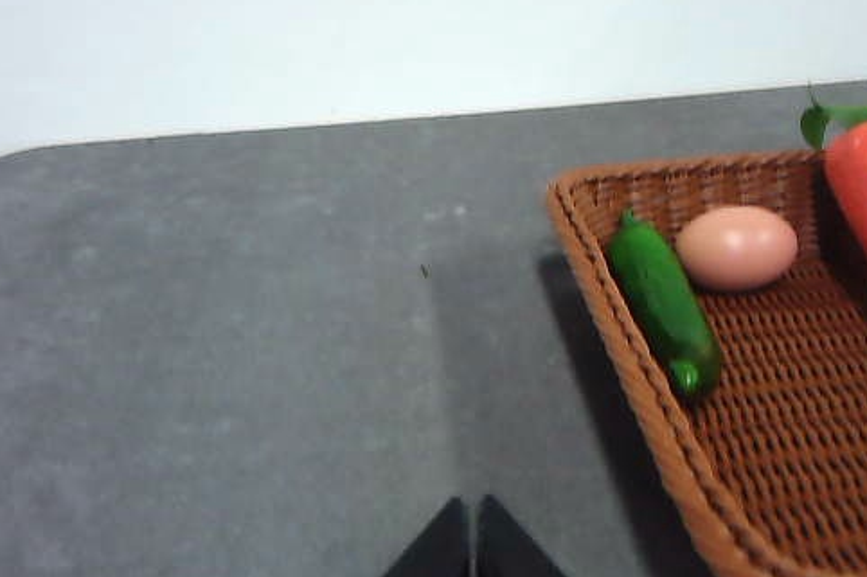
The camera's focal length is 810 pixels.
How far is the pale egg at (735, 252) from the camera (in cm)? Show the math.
True span ≈ 4.6 cm
Edge pixels: (735, 205), (735, 290)
Span in pixels = 290 - 205 = 85 px
Distance = focal length · true span / span in pixels = 810 · 4.6 / 85 = 43.8 cm
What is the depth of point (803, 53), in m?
0.759
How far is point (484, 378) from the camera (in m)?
0.409
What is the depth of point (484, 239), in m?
0.537
